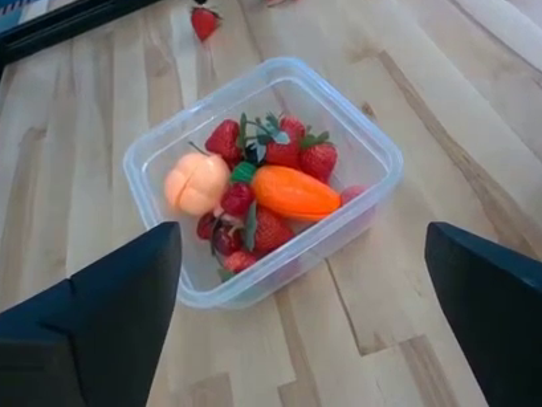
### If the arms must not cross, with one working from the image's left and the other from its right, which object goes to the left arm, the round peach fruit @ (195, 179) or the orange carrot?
the round peach fruit

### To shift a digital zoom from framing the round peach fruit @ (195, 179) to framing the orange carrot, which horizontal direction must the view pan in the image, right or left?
right

